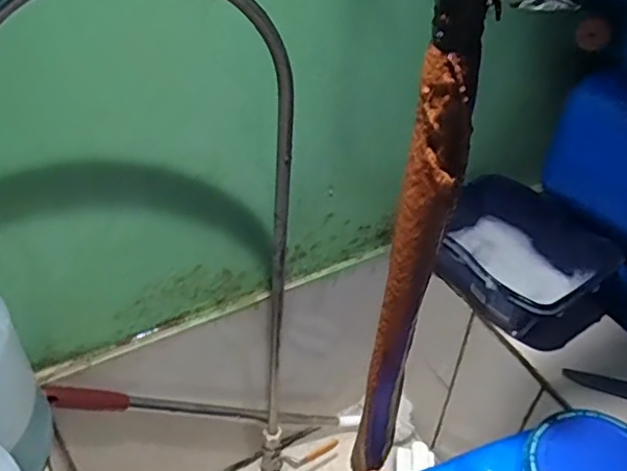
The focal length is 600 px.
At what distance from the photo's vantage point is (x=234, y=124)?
590 mm

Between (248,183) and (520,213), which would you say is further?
(520,213)

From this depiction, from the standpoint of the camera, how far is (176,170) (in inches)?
23.15

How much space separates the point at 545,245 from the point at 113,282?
1.722ft

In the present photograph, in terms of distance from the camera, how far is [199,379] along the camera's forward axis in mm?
846

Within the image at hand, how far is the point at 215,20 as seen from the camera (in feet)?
1.74

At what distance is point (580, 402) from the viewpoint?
64.6cm

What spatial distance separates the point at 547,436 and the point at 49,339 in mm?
493

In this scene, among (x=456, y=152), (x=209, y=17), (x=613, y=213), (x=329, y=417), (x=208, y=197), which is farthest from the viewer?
(x=329, y=417)

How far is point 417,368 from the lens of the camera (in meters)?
0.90

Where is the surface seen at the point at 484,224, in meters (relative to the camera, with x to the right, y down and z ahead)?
(0.231, -0.015, 0.812)

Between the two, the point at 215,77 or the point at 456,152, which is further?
the point at 215,77

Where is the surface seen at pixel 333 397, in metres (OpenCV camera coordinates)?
(0.034, 0.267, 1.004)

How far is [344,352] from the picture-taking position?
45.82 inches

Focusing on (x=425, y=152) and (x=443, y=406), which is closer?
(x=425, y=152)

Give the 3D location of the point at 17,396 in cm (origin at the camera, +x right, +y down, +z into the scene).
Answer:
(-24.6, 13.3, 50.6)

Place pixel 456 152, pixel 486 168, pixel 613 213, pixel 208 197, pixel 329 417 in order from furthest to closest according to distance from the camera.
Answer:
pixel 329 417 → pixel 486 168 → pixel 613 213 → pixel 208 197 → pixel 456 152

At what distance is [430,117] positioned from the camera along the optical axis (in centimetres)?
33.7

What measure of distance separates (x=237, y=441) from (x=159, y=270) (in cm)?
41.5

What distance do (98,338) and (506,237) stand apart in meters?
0.52

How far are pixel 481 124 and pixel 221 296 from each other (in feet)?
1.36

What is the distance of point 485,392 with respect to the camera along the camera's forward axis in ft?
2.85

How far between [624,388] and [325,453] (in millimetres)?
467
